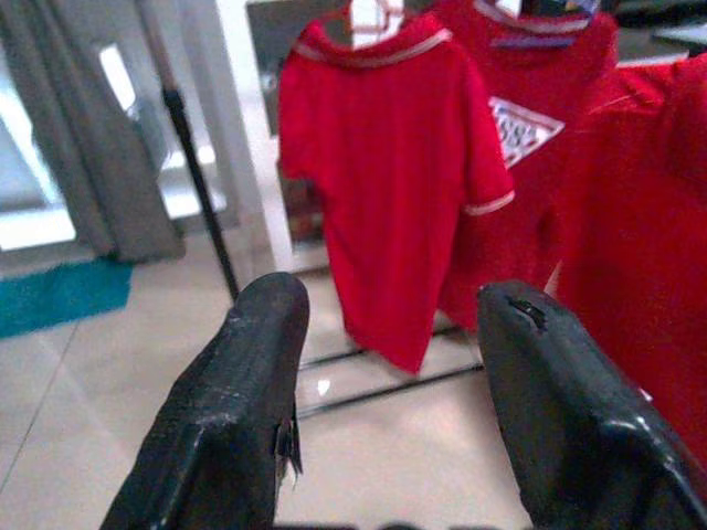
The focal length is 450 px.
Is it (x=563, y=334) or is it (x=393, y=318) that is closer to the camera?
(x=563, y=334)

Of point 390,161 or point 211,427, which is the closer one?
point 211,427

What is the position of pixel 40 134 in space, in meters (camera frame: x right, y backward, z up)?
(-0.867, -1.215, 0.354)

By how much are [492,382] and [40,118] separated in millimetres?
1464

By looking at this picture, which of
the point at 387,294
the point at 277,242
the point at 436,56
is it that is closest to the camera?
the point at 436,56

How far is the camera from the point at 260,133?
3.581 ft

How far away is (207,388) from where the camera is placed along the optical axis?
0.205 feet

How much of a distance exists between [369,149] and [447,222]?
178mm

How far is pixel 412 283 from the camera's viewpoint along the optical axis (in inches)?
33.34

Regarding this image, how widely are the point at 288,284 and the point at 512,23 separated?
727mm

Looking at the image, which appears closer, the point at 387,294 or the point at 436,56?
the point at 436,56

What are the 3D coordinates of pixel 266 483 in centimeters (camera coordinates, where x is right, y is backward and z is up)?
(-1.4, -6.9, -3.4)

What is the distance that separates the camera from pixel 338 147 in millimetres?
774

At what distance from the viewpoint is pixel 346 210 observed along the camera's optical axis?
848 mm

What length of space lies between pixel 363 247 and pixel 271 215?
0.448m

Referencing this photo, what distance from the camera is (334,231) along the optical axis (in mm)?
897

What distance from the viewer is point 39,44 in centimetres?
110.7

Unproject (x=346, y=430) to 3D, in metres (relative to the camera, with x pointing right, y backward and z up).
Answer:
(-0.026, -0.954, -0.353)

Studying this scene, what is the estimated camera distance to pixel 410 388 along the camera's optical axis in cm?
102.7

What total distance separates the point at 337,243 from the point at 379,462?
0.444 m

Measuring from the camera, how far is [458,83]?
0.615 meters

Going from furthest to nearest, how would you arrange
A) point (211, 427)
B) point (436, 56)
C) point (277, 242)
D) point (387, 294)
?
1. point (277, 242)
2. point (387, 294)
3. point (436, 56)
4. point (211, 427)

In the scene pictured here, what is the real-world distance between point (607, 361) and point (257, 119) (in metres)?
1.105
